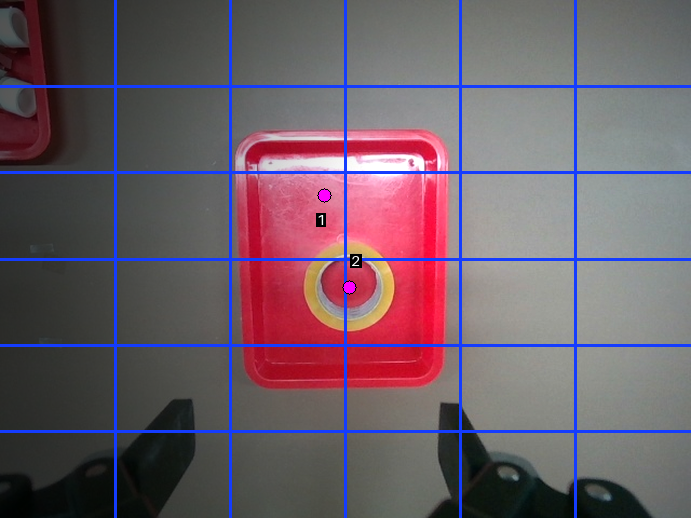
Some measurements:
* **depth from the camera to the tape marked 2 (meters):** 0.564
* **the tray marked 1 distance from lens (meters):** 0.548
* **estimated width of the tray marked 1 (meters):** 0.263
